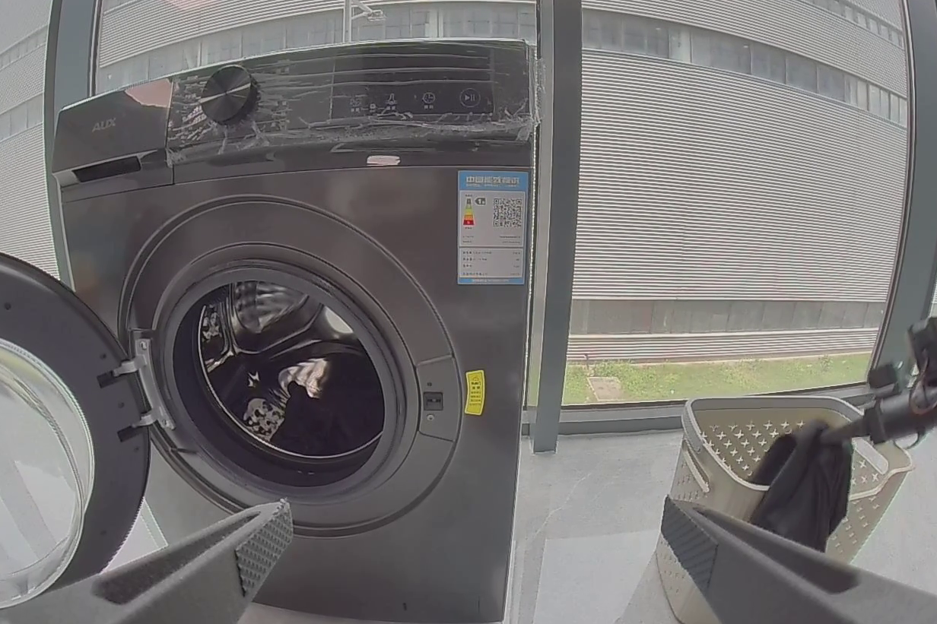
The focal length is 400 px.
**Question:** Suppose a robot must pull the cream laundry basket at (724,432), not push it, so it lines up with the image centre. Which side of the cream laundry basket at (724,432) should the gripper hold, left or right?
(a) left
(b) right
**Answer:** a

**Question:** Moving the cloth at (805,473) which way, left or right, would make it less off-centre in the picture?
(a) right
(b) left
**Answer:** b

